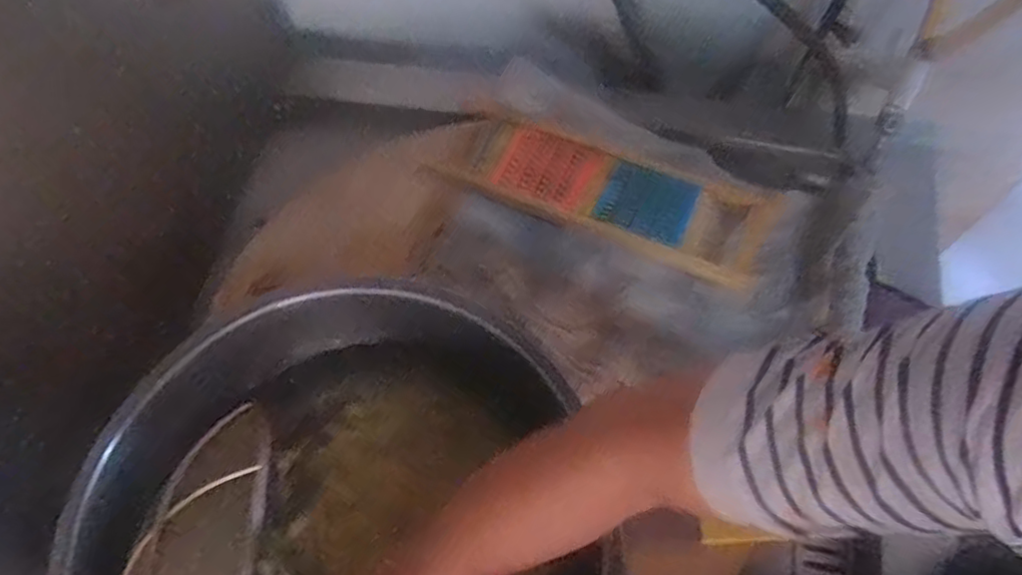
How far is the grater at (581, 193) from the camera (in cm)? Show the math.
Opposite edges: (441, 145), (764, 243)
True span ≈ 33.4 cm
Span in pixels = √((764 − 441)² + (243 − 145)²) = 338 px
Focal length ≈ 660 px
Distance = focal length × true span ÷ span in pixels = 660 × 33.4 ÷ 338 = 65.2 cm
